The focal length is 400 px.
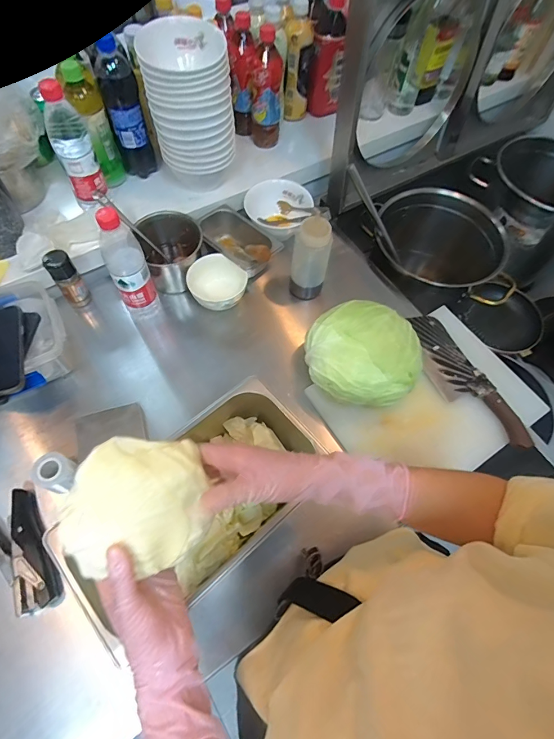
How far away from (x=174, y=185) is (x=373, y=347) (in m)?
0.58

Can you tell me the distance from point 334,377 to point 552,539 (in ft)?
1.20

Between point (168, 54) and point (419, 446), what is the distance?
0.83 metres

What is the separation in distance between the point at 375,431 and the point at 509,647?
0.46 m

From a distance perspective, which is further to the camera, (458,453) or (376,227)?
(376,227)

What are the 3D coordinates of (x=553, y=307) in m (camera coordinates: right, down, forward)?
(0.982, -0.219, 1.403)

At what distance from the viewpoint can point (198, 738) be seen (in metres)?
0.32

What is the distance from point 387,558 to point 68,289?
0.70m

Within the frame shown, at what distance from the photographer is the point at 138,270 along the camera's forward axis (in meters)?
0.69

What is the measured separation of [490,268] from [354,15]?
0.63 m

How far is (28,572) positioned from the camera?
1.765 ft

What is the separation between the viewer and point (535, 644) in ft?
0.70

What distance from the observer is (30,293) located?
0.71 meters

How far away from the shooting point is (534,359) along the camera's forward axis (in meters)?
1.10

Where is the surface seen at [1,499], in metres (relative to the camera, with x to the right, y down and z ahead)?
(-0.452, 0.214, 0.648)

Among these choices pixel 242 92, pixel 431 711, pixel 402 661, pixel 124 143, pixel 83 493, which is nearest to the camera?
pixel 431 711

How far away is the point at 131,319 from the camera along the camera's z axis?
859 mm

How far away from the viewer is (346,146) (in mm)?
811

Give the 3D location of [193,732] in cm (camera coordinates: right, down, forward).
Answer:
(-6.7, 29.2, 31.8)

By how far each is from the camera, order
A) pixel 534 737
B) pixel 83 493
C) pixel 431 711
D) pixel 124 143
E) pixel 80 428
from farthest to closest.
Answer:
pixel 124 143 → pixel 80 428 → pixel 83 493 → pixel 431 711 → pixel 534 737

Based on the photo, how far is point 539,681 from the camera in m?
0.20

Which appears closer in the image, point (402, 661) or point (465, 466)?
point (402, 661)

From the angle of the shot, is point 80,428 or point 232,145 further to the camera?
point 232,145
